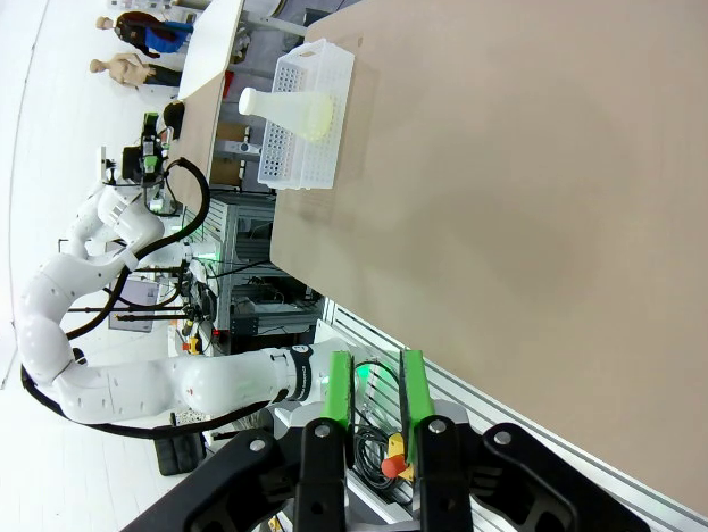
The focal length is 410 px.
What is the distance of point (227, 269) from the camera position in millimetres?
1781

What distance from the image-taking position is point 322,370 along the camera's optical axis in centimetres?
86.4

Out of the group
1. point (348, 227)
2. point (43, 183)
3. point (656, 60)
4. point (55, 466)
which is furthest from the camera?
point (43, 183)

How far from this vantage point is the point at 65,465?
93.20 inches

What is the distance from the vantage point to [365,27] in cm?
68.9

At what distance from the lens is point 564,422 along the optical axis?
1.243 ft

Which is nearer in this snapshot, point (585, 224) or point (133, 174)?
point (585, 224)

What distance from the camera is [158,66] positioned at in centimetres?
387.8

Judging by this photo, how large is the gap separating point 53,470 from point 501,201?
3452 mm

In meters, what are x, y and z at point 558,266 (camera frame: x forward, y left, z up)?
(0.400, -0.216, 0.000)

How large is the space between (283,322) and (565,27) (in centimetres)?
194.8

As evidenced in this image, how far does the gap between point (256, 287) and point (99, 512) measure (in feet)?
6.57

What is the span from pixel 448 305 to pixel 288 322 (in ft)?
5.60

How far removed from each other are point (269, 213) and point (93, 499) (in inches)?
95.36

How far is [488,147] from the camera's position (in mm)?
478

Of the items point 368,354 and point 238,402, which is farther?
point 368,354

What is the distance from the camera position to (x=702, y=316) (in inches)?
10.57

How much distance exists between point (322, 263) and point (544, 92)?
19.89 inches

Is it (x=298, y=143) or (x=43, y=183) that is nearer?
(x=298, y=143)

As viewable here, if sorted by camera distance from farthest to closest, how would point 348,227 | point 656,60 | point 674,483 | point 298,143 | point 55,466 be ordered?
point 55,466 > point 298,143 > point 348,227 > point 656,60 > point 674,483

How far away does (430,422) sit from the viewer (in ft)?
0.34

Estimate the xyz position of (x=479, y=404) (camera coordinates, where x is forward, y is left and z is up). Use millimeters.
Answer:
(618, -201, -222)

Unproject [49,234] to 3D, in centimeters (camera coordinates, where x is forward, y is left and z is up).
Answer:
(377.0, 344.9, 37.5)
